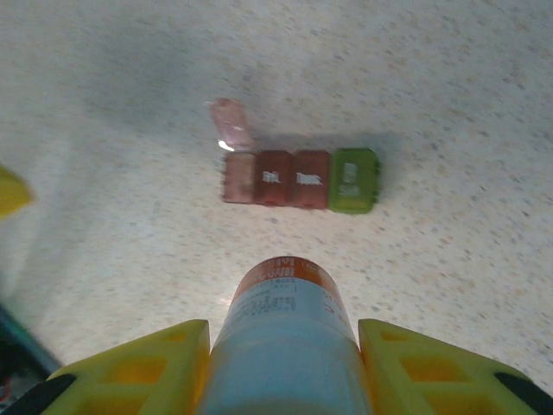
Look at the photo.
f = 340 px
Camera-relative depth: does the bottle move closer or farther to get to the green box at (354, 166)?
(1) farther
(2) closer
(1) farther

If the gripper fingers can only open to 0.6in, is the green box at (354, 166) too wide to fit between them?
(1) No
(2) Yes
(2) Yes

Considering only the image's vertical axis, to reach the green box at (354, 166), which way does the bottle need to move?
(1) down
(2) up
(2) up

